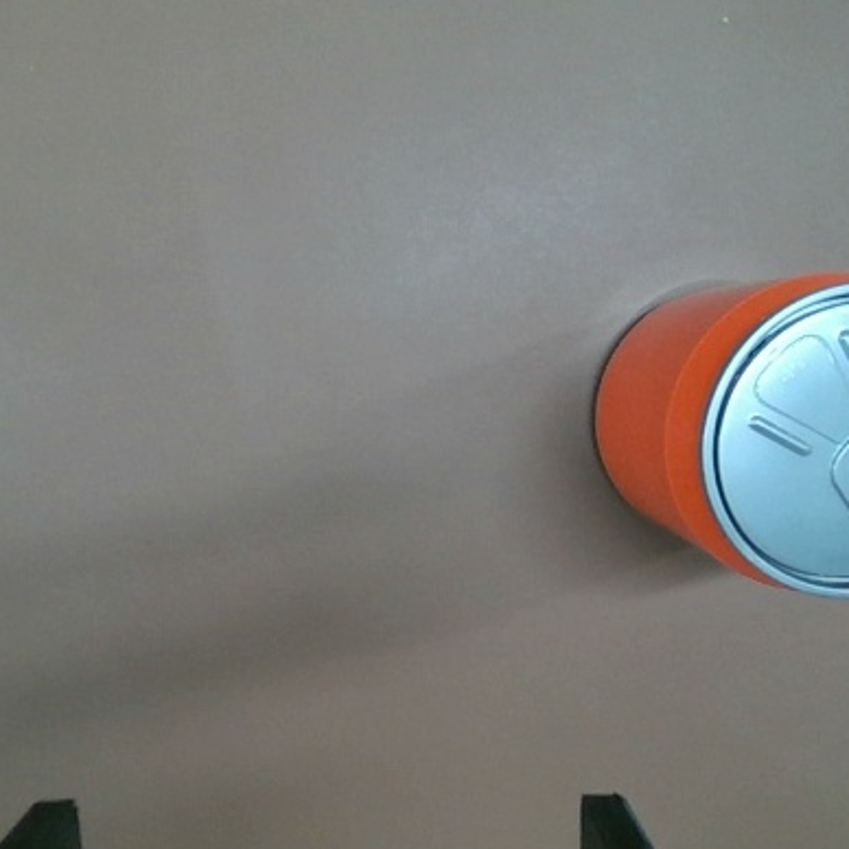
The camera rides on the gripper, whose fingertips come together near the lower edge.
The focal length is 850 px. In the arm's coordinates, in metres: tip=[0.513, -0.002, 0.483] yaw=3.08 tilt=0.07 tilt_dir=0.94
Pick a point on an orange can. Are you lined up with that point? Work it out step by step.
Orange can: at (817, 425)
Where the gripper would land: (390, 468)
Offset right in the picture: about 0.229 m
Offset up in the picture: about 0.046 m
Picture right, in the arm's axes = (cos(yaw), sin(yaw)) = (cos(3.08), sin(3.08)) = (-0.998, 0.062)
Picture up, in the arm's axes = (-sin(yaw), cos(yaw)) = (-0.062, -0.998)
Move = offset right * picture right + offset up * picture up = 0.229 * (-0.998, 0.062) + 0.046 * (-0.062, -0.998) = (-0.231, -0.032) m
Target = tip + move = (0.513, -0.002) + (-0.231, -0.032) = (0.282, -0.034) m
Distance to move = sqrt((-0.231)^2 + (-0.032)^2) = 0.233 m
Lined up (within 0.02 m)? 0.233 >= 0.02, so no
